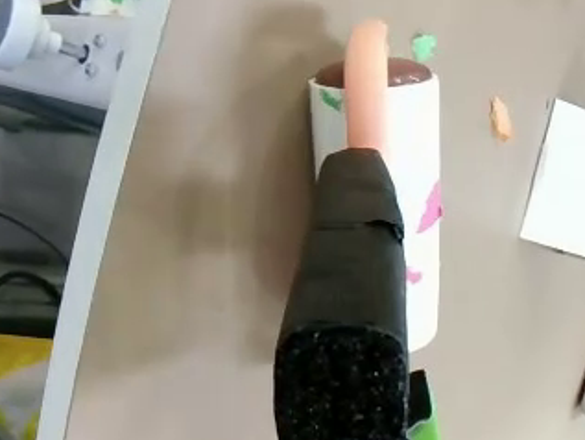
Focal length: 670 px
1. Check if pixel (x=491, y=178) is closer to camera than pixel (x=253, y=137). (Y/N)
N
2. Check if pixel (x=423, y=198) is closer to camera than pixel (x=467, y=405). (Y/N)
Y
3. Check if pixel (x=351, y=224) is closer to camera than the table at (x=270, y=36). (Y/N)
Y
4. Check if pixel (x=488, y=370) is closer to camera than pixel (x=95, y=206). (Y/N)
N
5. Measure the table at (x=270, y=36) to pixel (x=423, y=198), straight line.
3.0 inches
